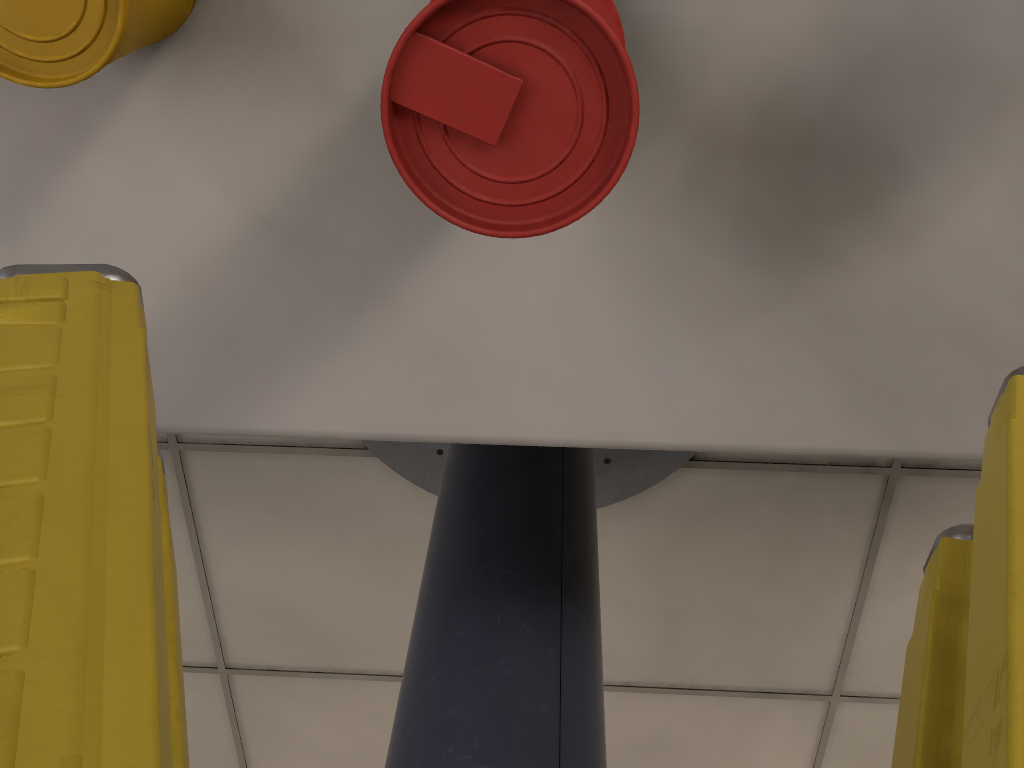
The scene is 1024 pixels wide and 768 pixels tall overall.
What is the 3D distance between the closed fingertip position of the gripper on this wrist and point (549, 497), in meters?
0.649

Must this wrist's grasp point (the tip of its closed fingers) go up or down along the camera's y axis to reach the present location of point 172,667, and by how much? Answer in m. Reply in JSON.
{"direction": "down", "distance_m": 0.026}

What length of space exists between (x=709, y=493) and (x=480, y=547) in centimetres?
66.5

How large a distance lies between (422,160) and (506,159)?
0.017m

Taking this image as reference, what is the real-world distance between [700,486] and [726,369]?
1014 millimetres

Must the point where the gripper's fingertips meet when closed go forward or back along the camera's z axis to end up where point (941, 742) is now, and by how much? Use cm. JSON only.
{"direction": "back", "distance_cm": 3.3}

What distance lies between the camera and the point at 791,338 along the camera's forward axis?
1.057 feet

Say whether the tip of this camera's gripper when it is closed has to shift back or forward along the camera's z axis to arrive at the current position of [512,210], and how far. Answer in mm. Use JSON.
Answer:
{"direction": "forward", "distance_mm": 46}

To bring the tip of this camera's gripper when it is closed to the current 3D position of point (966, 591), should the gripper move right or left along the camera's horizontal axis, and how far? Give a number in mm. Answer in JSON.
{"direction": "right", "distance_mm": 59}

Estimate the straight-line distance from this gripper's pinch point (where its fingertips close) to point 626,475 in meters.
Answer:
1.124

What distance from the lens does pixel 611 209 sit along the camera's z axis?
30.2cm

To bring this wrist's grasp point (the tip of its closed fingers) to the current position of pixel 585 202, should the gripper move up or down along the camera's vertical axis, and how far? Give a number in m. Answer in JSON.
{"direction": "up", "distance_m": 0.044}

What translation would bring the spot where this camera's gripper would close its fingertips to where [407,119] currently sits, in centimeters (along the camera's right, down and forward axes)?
(-2.8, -6.0, 3.8)

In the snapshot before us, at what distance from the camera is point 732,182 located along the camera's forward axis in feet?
0.969

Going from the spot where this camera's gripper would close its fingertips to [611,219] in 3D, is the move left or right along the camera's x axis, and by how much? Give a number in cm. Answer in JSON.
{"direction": "right", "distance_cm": 2.5}

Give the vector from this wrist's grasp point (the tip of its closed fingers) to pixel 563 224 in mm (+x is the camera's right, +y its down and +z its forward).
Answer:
(3, -40, 43)

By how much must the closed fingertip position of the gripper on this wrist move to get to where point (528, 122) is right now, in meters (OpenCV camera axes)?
(-0.004, -0.059, 0.037)

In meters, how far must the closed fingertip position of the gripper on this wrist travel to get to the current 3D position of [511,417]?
0.198

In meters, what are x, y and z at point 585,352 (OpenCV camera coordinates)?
(0.026, -0.011, 0.329)

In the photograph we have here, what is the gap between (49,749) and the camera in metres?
0.067
